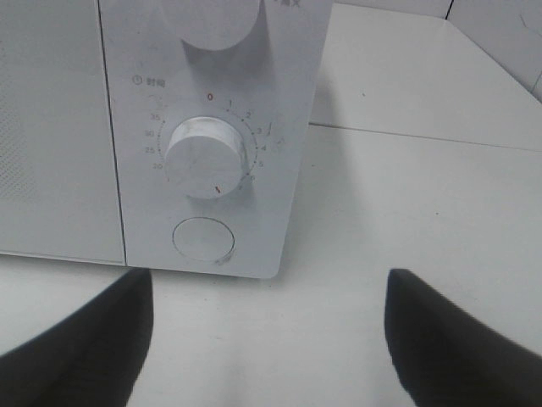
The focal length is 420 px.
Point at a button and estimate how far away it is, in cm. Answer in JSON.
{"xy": [203, 239], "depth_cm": 24.7}
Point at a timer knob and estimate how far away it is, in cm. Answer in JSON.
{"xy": [207, 157], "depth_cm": 19.3}
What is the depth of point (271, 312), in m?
0.269
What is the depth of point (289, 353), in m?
0.247
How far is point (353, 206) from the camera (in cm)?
36.9
